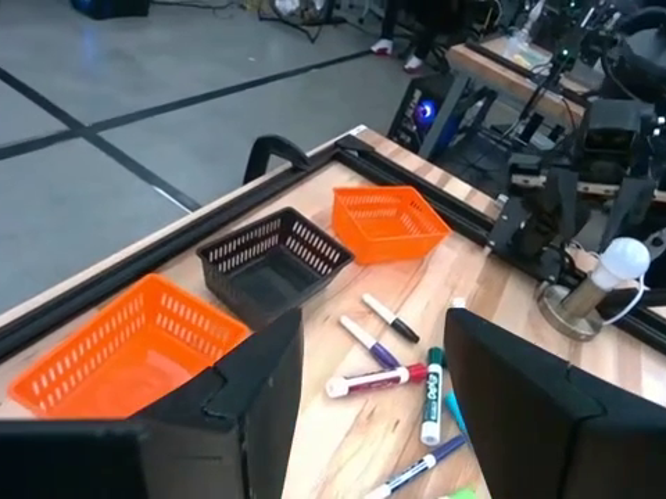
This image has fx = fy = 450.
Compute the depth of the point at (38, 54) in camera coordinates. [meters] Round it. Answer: 2.6
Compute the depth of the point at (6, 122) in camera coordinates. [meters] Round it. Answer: 2.0
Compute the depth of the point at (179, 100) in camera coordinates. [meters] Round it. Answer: 2.7
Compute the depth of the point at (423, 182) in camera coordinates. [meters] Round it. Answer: 0.8
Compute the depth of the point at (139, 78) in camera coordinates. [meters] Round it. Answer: 2.7
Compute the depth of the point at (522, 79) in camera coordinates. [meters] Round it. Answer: 1.8
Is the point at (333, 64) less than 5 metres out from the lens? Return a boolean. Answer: True
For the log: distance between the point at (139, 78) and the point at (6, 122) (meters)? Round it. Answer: 0.9
